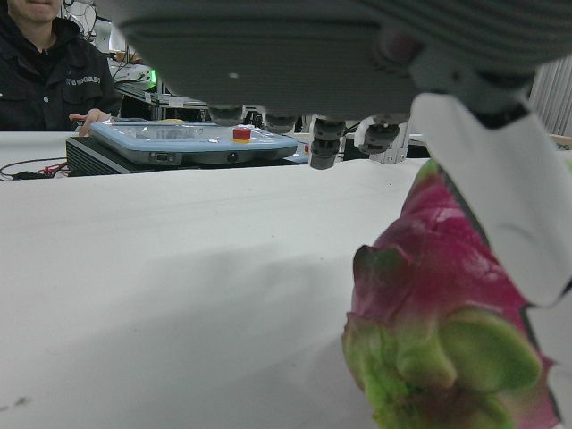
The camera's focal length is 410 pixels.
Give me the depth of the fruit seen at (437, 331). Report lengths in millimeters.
Looks like 130 mm.
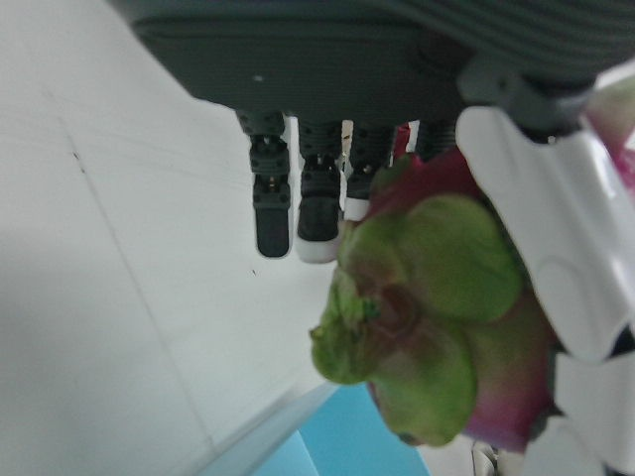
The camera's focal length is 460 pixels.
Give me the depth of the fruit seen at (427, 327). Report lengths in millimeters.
Looks like 98 mm.
